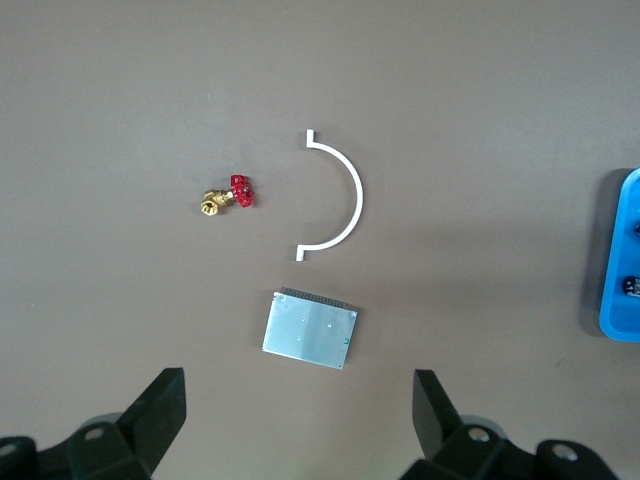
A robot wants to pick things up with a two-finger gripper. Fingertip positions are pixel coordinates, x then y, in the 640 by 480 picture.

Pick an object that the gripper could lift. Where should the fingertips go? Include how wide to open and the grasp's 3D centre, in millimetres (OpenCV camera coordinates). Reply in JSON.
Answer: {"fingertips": [[231, 195], [256, 186]], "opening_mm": 42, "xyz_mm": [-121, -82, 592]}

